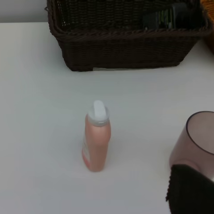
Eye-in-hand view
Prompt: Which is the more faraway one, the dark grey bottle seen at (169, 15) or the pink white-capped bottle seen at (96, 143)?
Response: the dark grey bottle

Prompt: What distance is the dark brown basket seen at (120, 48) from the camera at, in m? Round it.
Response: 0.48 meters

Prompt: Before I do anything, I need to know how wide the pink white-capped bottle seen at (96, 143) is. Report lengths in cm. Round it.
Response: 4 centimeters

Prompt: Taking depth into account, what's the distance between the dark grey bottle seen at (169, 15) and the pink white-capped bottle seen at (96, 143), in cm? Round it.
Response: 30 centimeters

